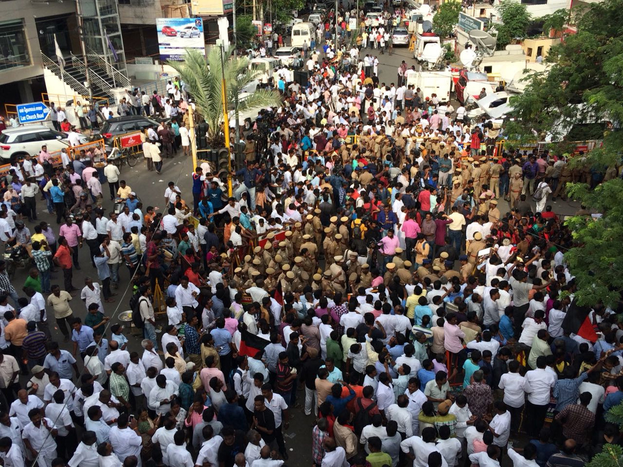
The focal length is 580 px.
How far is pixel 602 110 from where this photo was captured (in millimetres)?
9680

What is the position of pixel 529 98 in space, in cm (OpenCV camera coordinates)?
(474, -294, 1259)

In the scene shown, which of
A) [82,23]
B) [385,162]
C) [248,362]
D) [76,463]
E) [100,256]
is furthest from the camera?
[82,23]

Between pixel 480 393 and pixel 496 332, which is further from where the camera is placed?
pixel 496 332

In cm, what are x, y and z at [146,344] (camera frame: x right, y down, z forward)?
(-228, 153, 796)

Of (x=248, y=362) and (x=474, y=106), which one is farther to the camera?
(x=474, y=106)

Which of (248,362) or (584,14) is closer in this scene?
(248,362)

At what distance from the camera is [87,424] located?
7137 mm

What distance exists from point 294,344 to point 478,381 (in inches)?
101

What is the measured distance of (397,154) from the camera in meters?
17.4

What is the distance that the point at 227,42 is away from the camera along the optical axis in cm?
1892

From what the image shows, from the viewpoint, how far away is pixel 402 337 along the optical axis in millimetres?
8266

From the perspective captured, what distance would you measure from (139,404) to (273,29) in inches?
1579

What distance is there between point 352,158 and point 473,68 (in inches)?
564

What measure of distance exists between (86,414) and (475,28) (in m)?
30.4

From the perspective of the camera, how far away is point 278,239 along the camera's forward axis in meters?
12.4

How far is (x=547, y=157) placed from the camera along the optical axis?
16.5 meters

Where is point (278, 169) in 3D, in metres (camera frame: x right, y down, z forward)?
(-0.92, -1.75, 15.94)

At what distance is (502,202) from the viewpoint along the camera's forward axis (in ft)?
54.3

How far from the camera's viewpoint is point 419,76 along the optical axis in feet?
85.0

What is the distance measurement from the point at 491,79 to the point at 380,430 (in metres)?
22.9

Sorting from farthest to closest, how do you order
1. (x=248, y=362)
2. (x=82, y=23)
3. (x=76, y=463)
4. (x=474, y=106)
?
1. (x=82, y=23)
2. (x=474, y=106)
3. (x=248, y=362)
4. (x=76, y=463)

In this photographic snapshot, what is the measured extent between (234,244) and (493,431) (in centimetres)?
659
